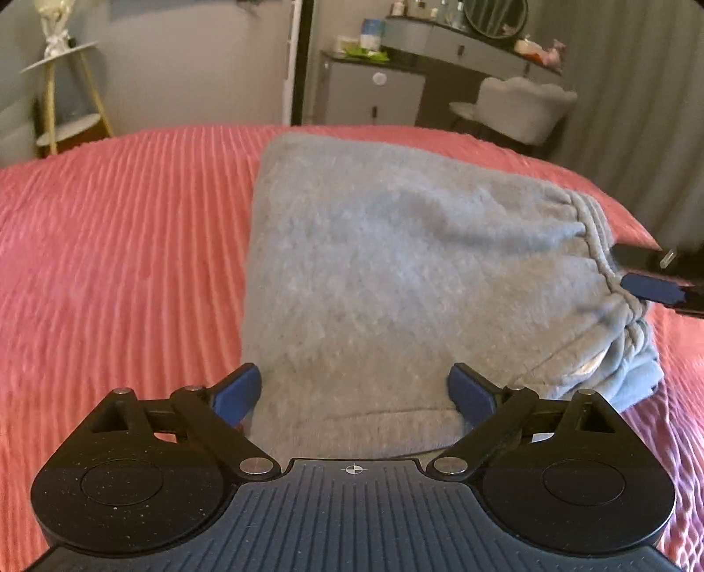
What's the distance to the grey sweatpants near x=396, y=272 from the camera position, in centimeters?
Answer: 18.9 cm
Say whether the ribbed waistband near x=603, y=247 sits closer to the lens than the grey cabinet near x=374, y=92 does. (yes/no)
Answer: yes
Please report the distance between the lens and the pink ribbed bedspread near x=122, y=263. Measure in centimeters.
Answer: 21.5 cm
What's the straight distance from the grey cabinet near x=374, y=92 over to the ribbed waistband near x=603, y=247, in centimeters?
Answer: 124.7 cm
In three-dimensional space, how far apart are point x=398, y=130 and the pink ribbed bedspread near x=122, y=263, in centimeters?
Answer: 45.4 cm
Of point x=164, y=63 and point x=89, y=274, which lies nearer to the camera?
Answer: point x=89, y=274
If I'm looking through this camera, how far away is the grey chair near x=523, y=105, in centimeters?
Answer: 106.3 cm
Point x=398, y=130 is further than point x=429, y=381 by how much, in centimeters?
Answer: 36.2 cm
